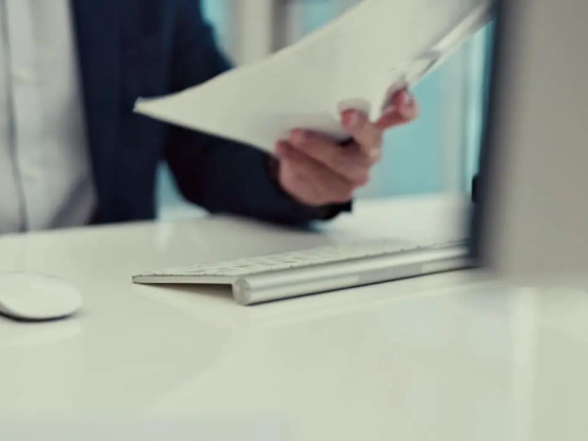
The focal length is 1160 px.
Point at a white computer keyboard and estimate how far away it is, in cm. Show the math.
Position in the image: (305, 257)
Edges: (143, 274), (463, 241)
Apparent size = √((463 − 143)² + (274 − 241)²) = 322 px
Actual size ≈ 26.6 cm
Depth = focal length × actual size ÷ apparent size = 1160 × 26.6 ÷ 322 = 95.8 cm
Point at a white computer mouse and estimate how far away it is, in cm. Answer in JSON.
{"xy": [23, 294], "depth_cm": 86.1}
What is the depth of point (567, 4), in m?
0.598
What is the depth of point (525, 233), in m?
0.604
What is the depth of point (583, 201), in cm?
62.0
